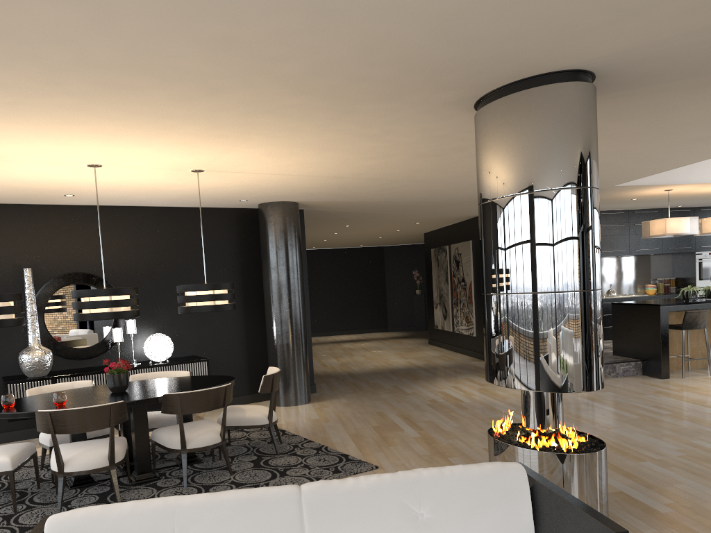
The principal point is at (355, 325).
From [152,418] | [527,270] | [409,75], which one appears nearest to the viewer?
[409,75]

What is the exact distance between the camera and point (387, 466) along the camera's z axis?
17.5 feet

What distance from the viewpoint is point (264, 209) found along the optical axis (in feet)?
26.7

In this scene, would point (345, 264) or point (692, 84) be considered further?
point (345, 264)

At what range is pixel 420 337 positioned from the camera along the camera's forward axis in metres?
17.0

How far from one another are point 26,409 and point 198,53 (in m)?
3.23

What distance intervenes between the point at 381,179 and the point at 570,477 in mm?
4169

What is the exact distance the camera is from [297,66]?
10.4 ft

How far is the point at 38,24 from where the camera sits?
2519mm

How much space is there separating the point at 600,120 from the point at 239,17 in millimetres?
3181

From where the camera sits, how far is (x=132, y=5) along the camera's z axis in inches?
94.6

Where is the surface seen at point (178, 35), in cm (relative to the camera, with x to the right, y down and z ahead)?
(-78, -128, 271)

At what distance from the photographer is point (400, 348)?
14519 mm

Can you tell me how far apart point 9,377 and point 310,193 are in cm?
406

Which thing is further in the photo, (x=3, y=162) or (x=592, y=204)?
(x=3, y=162)

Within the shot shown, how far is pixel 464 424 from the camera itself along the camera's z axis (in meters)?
6.70

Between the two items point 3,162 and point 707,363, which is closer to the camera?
point 3,162

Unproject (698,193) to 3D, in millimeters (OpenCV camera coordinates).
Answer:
(5500, -2119, 9839)

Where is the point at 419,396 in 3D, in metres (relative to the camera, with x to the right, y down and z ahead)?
(0.88, 0.98, 8.44)

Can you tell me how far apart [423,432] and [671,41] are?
170 inches

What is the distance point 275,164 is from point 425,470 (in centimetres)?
386

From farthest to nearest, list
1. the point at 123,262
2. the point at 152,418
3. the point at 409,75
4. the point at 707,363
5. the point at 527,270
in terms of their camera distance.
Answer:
the point at 707,363, the point at 123,262, the point at 152,418, the point at 527,270, the point at 409,75

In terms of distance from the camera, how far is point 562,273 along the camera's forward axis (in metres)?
3.54
